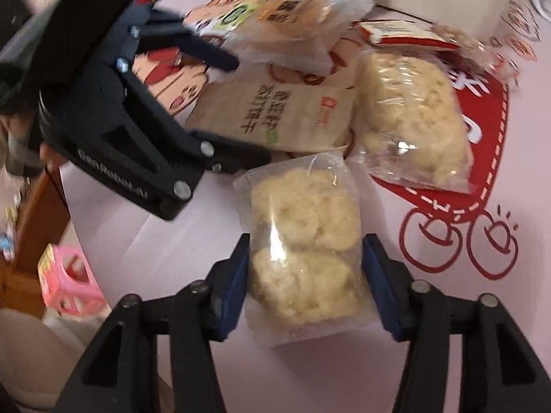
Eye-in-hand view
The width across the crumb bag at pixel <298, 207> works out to 48 mm.
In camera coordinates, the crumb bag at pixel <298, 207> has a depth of 108 mm.
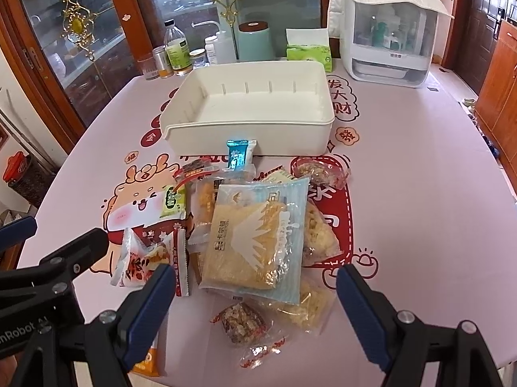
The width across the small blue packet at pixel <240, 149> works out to 41 mm.
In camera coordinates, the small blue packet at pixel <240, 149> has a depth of 404 mm.
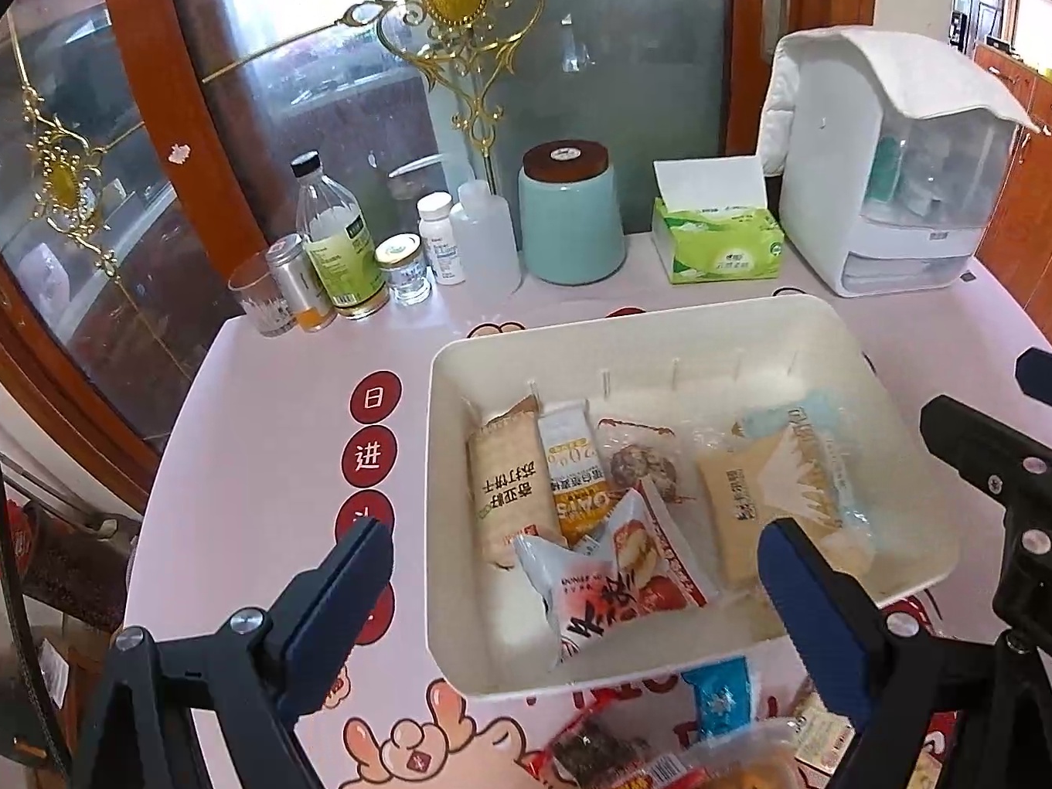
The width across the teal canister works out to 99 mm.
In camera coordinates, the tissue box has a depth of 453 mm.
